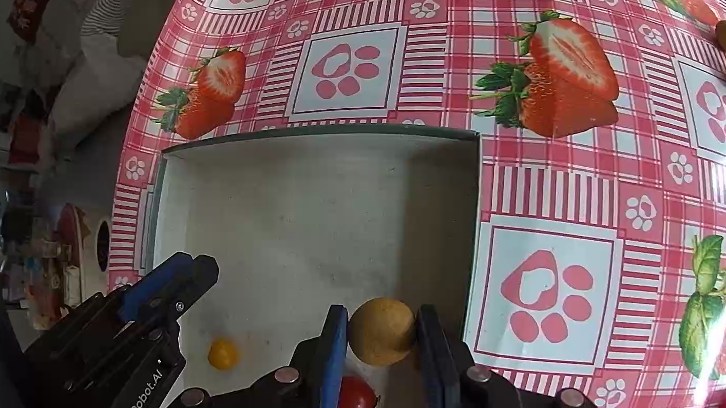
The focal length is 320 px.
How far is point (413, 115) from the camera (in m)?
0.165
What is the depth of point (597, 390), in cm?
11.9
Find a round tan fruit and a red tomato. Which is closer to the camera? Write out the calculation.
Round tan fruit: at (382, 330), depth ≈ 10.8 cm
Red tomato: at (356, 399), depth ≈ 14.0 cm
Comparison: 10.8 < 14.0
Answer: round tan fruit
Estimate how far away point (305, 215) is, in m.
0.176
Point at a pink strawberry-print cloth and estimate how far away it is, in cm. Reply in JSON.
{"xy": [542, 173], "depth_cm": 13.9}
